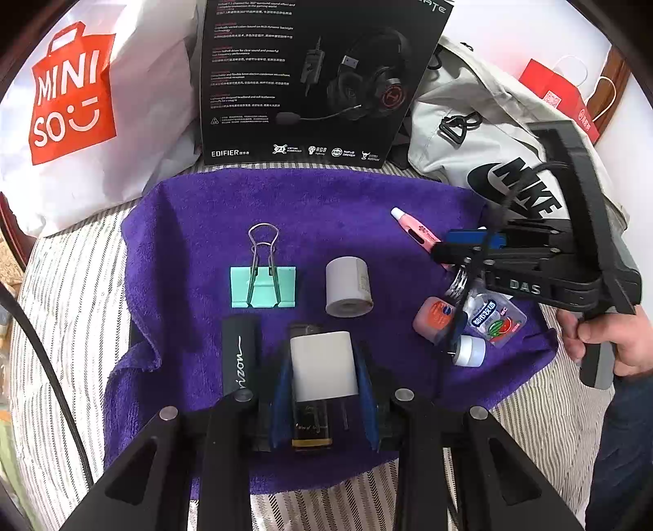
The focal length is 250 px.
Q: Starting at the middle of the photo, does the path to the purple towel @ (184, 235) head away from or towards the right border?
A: Away from.
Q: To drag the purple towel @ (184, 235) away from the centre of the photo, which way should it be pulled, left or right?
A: Left.
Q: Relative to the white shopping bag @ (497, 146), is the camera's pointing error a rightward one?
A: No.
